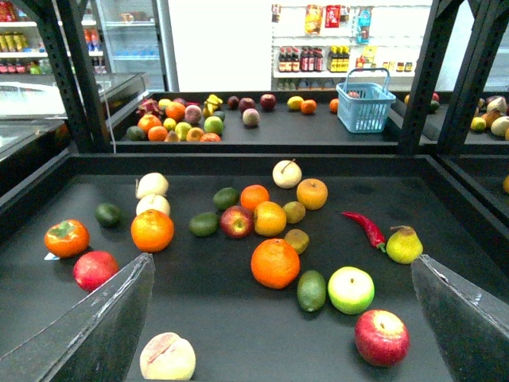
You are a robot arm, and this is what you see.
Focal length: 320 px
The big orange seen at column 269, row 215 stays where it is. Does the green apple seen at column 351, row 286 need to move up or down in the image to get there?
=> up
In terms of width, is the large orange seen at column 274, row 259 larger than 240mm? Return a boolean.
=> false
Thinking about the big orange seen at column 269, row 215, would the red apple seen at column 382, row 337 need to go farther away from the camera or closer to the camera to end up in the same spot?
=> farther
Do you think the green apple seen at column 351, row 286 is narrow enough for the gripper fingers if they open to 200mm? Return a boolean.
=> true
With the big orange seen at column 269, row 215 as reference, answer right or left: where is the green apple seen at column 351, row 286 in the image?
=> right
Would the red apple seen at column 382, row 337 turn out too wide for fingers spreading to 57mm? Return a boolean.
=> true
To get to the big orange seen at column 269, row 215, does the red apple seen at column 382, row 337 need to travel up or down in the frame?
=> up
